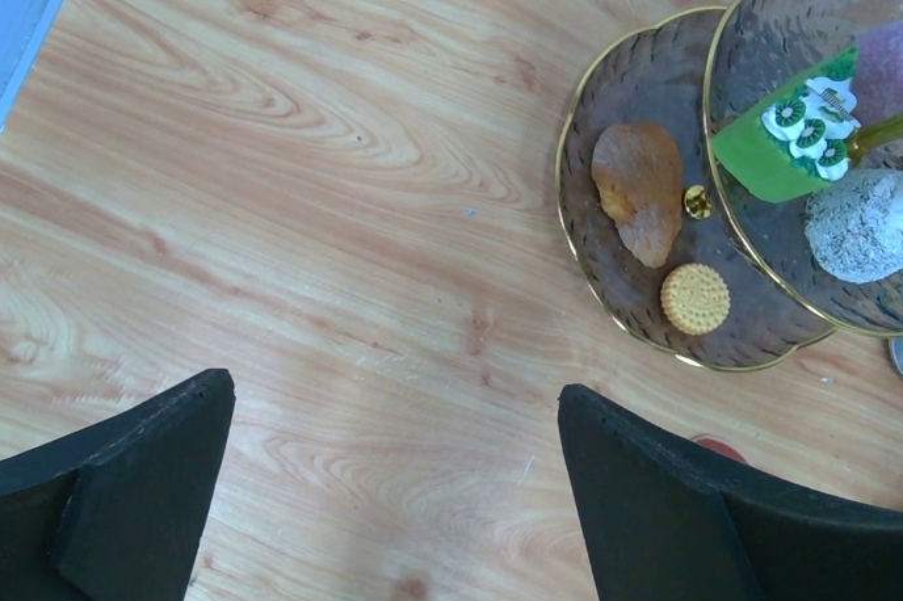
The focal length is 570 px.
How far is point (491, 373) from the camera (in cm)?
37.6
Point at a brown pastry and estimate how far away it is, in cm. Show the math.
Pixel: (635, 154)
Opposite edges: (637, 122), (637, 257)
Apparent size = 257 - 122 = 135 px
True size ~ 8.9 cm
Distance from the camera = focal length * true size / apparent size = 570 * 8.9 / 135 = 37.6 cm
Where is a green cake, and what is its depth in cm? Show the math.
Pixel: (778, 147)
Opposite edges: (777, 89), (839, 178)
Apparent size = sqrt((839 - 777)**2 + (178 - 89)**2) = 108 px
True size ~ 4.8 cm
Distance from the camera = focal length * true size / apparent size = 570 * 4.8 / 108 = 25.3 cm
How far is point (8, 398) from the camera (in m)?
0.336
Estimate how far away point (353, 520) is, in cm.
36.0
